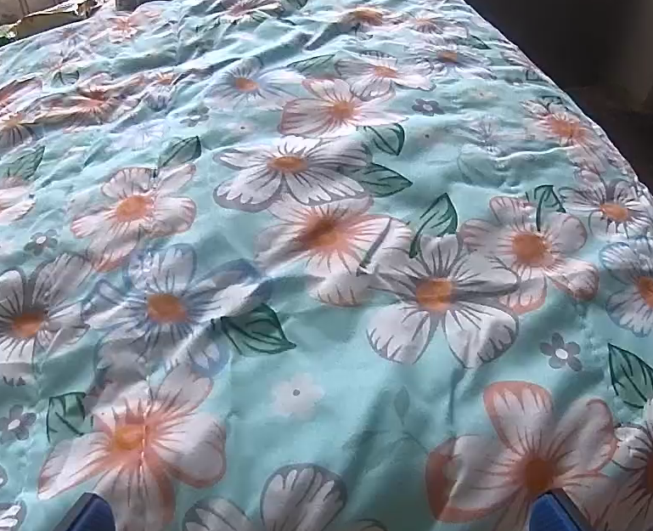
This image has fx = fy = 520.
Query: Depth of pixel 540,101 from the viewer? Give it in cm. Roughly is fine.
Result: 32 centimetres
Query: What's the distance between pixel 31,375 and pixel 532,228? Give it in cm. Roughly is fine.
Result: 23 centimetres
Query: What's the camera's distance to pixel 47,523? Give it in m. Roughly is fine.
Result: 0.14 metres
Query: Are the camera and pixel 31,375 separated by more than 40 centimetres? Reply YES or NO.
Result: NO
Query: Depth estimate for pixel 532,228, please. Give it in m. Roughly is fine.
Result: 0.24 metres
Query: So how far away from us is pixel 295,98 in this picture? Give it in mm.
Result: 310 millimetres
